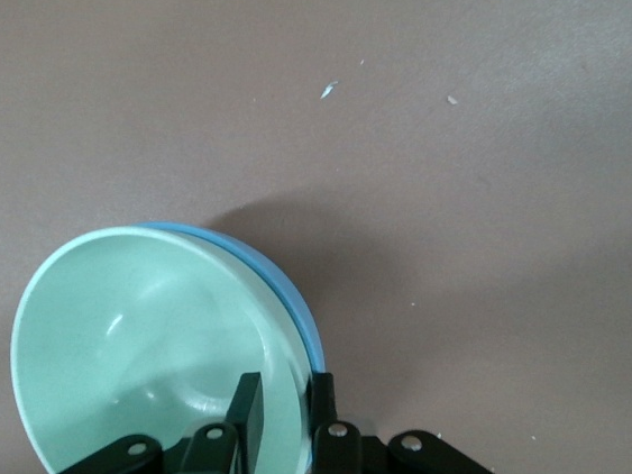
### Tell me how far it is between the spot at pixel 246,279 and the green bowl at 130,339.
(A) 12cm
(B) 4cm
(C) 6cm
(D) 9cm
D

### What's the z-distance of the spot at pixel 454,277 from the camera?
(A) 36cm
(B) 21cm
B

### Could you tell me how far apart the spot at pixel 487,111 and the spot at pixel 99,430 really are?
(A) 14cm
(B) 9cm
(C) 22cm
(D) 6cm
C

### Is the spot at pixel 246,279 at a shallower depth than the green bowl at 130,339?
(A) Yes
(B) No
A

